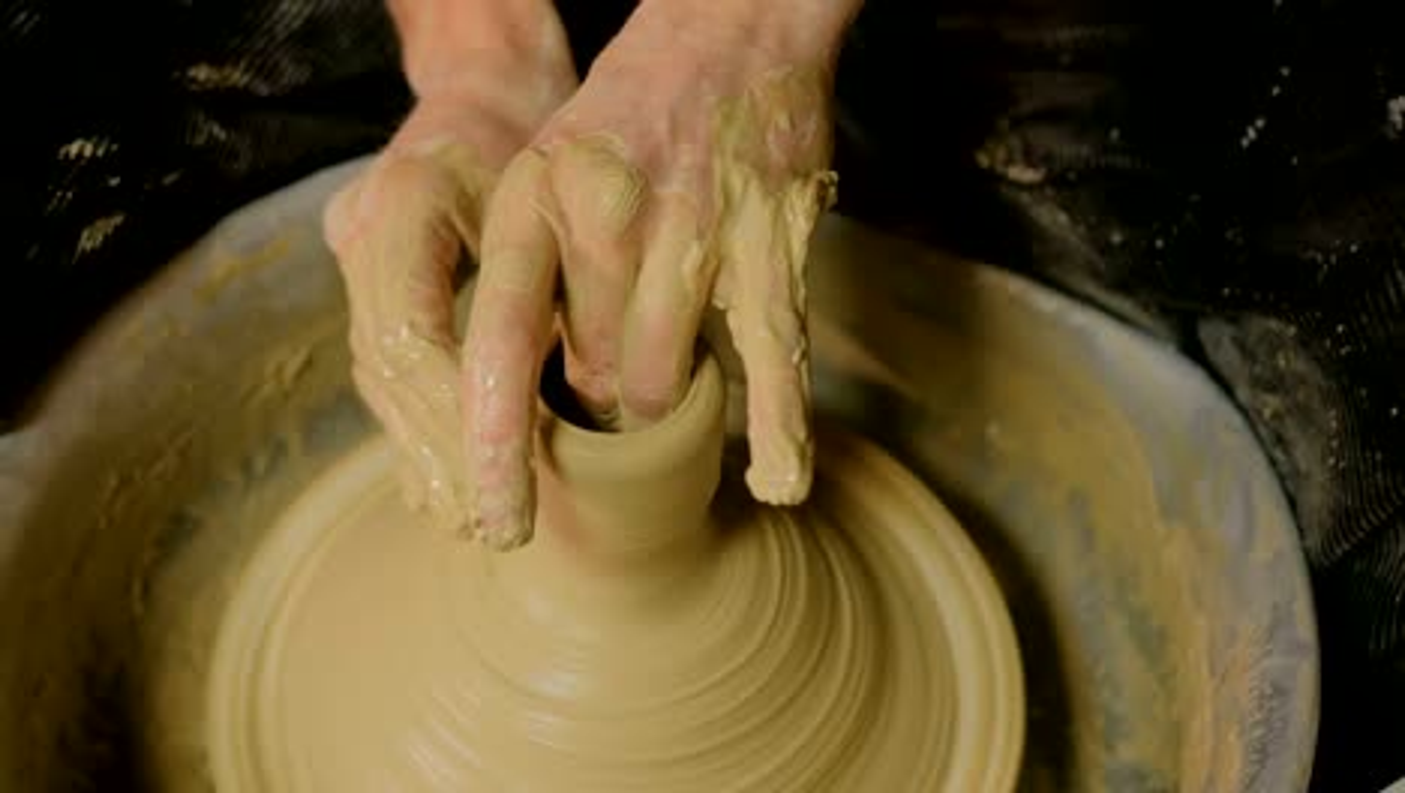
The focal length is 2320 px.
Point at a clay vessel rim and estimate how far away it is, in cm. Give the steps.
Pixel: (643, 440)
Opposite edges: (553, 458), (722, 407)
Apparent span = √((722 - 553)² + (458 - 407)²) = 177 px
Physical span ≈ 4.9 cm
Depth = focal length × physical span / apparent span = 2320 × 4.9 / 177 = 64.2 cm
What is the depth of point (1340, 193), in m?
0.834
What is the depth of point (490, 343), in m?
0.637
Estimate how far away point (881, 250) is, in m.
0.902
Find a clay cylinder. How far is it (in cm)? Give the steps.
Pixel: (625, 500)
Opposite edges: (535, 590), (725, 385)
Apparent span = √((725 - 535)² + (590 - 385)²) = 280 px
Physical span ≈ 8.0 cm
Depth = focal length × physical span / apparent span = 2320 × 8.0 / 280 = 66.3 cm
